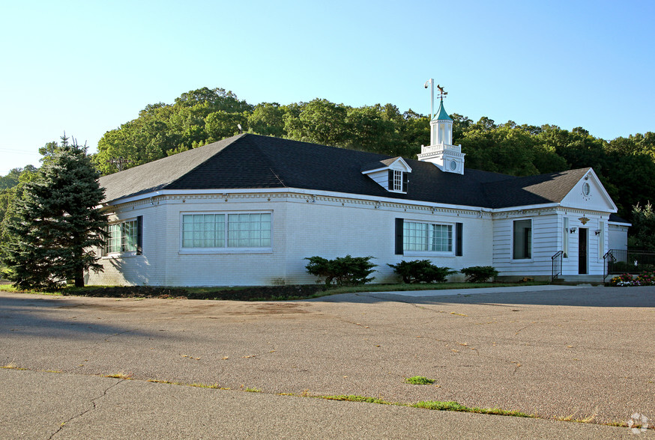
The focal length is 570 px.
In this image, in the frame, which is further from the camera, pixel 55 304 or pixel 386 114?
pixel 386 114

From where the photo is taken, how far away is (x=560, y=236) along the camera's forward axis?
25297 millimetres

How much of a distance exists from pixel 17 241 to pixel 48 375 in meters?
17.1

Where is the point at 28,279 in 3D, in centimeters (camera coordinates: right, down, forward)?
(-1127, 224, 2150)

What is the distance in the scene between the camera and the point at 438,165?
102 ft

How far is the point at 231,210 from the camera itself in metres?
21.4

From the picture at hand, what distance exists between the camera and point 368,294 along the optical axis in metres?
17.5

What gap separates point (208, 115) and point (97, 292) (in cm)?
4455

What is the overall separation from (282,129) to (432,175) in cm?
3535

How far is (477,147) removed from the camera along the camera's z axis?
52.6 m

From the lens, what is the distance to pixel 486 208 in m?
27.2

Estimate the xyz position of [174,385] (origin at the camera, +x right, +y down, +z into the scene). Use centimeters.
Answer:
(-167, 181, 623)

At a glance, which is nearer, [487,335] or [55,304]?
[487,335]

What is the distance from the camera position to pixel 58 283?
22.5 m

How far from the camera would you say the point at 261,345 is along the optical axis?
875cm

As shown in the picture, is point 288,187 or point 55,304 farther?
point 288,187

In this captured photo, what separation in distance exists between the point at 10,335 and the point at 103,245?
537 inches

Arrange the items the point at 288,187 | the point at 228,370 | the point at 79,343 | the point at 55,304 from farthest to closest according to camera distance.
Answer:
the point at 288,187 > the point at 55,304 > the point at 79,343 > the point at 228,370

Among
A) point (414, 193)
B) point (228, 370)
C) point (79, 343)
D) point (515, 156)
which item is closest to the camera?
point (228, 370)

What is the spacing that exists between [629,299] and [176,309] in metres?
12.3

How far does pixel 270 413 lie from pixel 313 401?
54cm

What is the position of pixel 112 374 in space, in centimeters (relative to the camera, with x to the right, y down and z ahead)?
(-255, 183, 677)

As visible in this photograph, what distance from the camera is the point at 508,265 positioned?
26969mm
